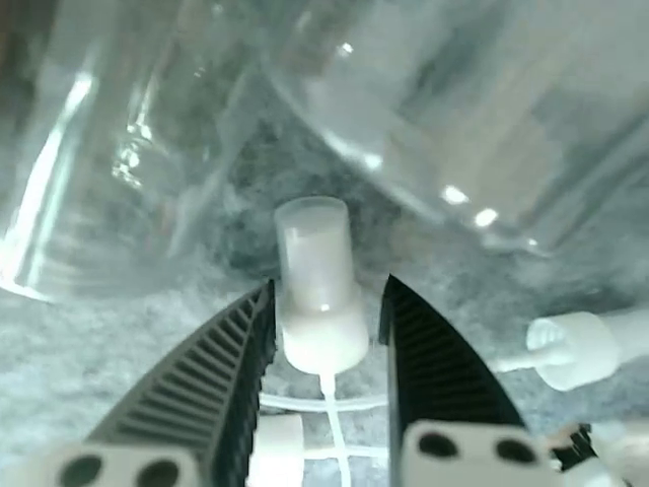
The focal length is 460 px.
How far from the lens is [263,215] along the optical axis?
0.114 metres

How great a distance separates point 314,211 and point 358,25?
0.041 m

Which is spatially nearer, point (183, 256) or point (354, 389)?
point (183, 256)

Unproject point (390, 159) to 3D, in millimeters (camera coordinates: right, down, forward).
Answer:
(16, -21, 110)

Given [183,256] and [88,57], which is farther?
[183,256]

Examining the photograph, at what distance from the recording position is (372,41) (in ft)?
0.310

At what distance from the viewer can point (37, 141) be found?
0.311 feet

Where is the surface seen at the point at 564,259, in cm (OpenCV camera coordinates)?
(7.3, 0.4, 13.9)

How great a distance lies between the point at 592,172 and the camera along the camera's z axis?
0.122m

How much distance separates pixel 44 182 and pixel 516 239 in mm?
121

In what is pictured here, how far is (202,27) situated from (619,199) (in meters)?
0.117

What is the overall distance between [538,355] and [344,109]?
95mm

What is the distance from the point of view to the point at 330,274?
0.111 m

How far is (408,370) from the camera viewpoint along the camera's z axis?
0.095 metres

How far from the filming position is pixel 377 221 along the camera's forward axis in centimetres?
12.0

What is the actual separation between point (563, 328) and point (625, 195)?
41 mm

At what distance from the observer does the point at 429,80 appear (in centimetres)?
10.1

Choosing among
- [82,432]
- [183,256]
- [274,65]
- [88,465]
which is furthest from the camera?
[82,432]

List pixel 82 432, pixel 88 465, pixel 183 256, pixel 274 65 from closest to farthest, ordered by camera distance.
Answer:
1. pixel 88 465
2. pixel 274 65
3. pixel 183 256
4. pixel 82 432

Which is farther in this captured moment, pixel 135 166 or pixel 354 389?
pixel 354 389

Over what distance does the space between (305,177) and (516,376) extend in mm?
116

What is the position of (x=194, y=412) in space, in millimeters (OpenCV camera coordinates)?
(-25, 31, 87)

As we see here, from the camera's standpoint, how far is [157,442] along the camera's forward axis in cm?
8.0
